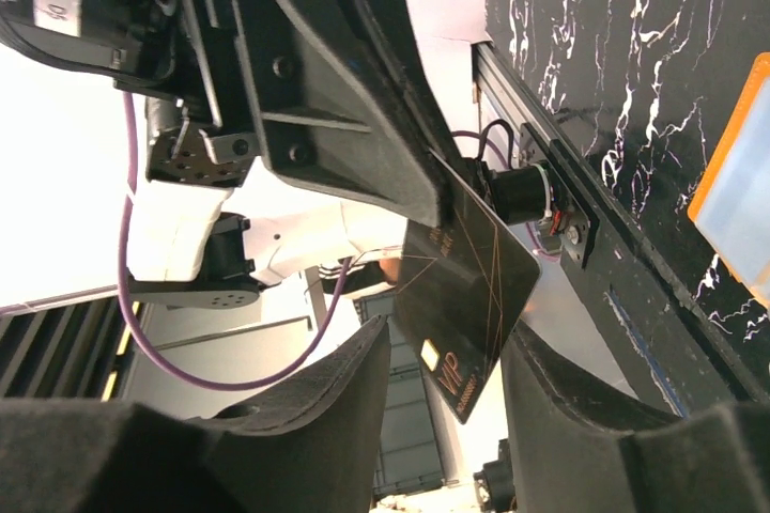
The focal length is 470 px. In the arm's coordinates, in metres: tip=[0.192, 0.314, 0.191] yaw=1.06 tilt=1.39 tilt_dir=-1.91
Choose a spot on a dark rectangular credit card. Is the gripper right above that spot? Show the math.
Dark rectangular credit card: pixel (470, 273)
Spot straight below the gripper: (447, 319)
Gap right in the image ≈ -0.005 m, ignoring height (the point only appears right of the landing spot because of the viewpoint)
Gap up in the image ≈ 0.020 m
Image right, in the arm's axes = (cos(yaw), sin(yaw)) = (cos(1.06), sin(1.06)) = (0.489, 0.872)
Image up, in the arm's axes = (-sin(yaw), cos(yaw)) = (-0.872, 0.489)
Move = gap right × image right + gap up × image up = -0.005 × (0.489, 0.872) + 0.020 × (-0.872, 0.489) = (-0.020, 0.005) m
Goal = tip + move = (0.192, 0.314) + (-0.020, 0.005) = (0.172, 0.319) m
Length of the move = √((-0.020)² + 0.005²) = 0.021 m
Lined up (within 0.02 m)? 0.021 ≥ 0.02, so no
